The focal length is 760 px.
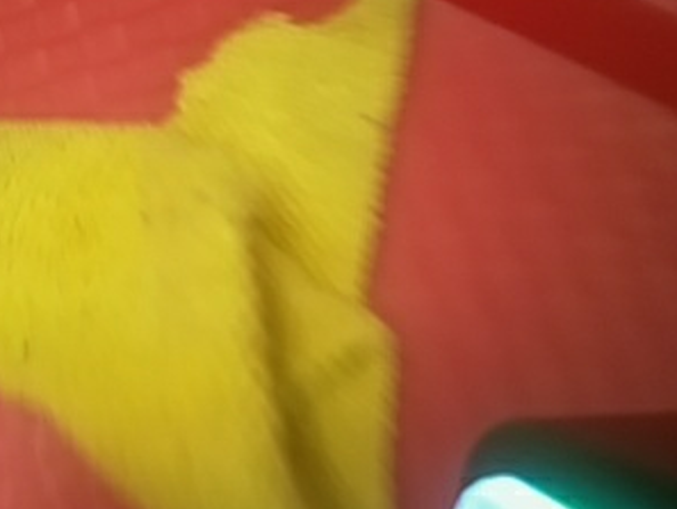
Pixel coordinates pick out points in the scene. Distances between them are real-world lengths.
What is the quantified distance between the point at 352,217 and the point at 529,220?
0.103 ft

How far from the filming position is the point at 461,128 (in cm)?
14.5

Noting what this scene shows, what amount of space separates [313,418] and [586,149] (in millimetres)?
69

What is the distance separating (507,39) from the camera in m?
0.150

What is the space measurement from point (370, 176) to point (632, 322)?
0.052 meters

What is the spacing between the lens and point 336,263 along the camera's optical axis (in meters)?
0.139

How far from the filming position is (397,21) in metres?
0.148

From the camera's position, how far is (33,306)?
0.435 ft

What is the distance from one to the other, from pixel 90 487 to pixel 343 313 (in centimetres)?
5.5

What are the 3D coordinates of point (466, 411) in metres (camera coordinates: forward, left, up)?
(0.135, -0.022, -0.027)

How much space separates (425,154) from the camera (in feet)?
0.473

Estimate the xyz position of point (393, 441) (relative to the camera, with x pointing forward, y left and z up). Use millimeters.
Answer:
(134, -10, -32)

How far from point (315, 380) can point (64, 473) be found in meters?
0.048

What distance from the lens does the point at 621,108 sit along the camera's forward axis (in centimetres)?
14.8

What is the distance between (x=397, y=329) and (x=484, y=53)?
2.16 inches

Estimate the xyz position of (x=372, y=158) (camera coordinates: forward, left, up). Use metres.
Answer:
(0.143, -0.006, 0.018)

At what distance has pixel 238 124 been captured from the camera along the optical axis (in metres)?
0.142

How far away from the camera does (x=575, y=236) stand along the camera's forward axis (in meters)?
0.142
